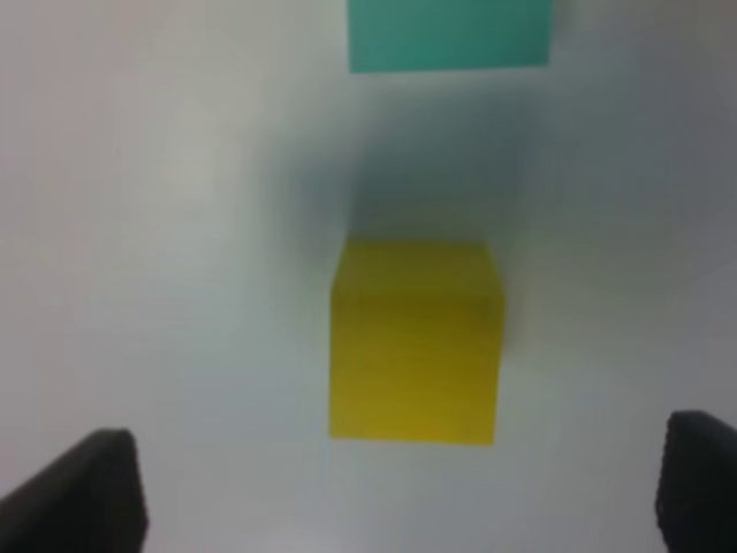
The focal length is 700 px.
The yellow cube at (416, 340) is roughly 3.9 cm across.
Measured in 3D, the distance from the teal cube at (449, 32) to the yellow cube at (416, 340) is 6.7 cm.
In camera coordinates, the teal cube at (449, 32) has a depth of 14.1 cm.
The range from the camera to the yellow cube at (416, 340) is 16.2 cm.
